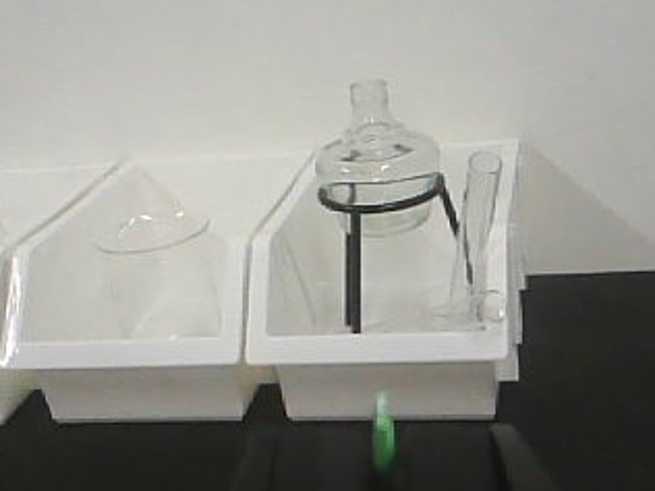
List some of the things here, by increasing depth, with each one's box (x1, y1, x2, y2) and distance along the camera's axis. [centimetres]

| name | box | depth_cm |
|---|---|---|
| white plastic bin | [247, 141, 524, 421] | 60.6 |
| black ring stand | [317, 172, 458, 334] | 61.0 |
| clear glass bottle | [315, 81, 439, 236] | 61.2 |
| clear glass beaker | [93, 191, 220, 338] | 65.9 |
| white plastic bin | [2, 155, 305, 421] | 66.5 |

